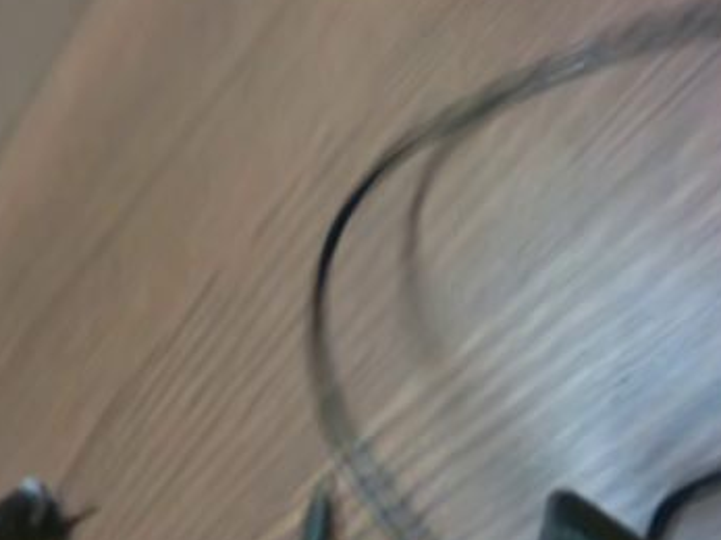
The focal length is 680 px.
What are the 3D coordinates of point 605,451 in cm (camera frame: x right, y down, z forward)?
(8.2, 6.1, 23.2)

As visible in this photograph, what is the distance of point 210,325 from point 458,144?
0.510 feet

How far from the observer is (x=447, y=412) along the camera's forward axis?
265mm

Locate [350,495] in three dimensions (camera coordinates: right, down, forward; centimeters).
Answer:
(-0.5, 9.5, 28.3)

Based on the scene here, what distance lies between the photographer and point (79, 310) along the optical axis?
16.24 inches

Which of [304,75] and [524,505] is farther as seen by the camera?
[304,75]

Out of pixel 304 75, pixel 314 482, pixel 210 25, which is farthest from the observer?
pixel 210 25

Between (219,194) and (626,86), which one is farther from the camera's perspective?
(219,194)

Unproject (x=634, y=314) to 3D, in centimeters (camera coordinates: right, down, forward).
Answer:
(9.2, 1.5, 23.4)

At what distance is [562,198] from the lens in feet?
0.837

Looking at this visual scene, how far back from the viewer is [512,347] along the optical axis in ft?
0.838

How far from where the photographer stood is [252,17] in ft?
1.204

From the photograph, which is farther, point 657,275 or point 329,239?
point 329,239

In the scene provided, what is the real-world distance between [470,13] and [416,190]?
0.256 feet

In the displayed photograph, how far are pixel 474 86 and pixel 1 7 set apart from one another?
1.145 ft

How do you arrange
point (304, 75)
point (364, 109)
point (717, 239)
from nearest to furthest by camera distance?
point (717, 239) < point (364, 109) < point (304, 75)

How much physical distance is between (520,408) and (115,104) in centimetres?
32.2

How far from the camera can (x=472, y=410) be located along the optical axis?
0.260 m

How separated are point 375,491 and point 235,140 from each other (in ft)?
0.636

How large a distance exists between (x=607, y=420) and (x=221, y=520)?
187 millimetres

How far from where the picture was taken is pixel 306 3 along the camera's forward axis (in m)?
0.346

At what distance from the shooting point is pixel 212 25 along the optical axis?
386 millimetres

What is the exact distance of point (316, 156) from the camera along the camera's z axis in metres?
0.324
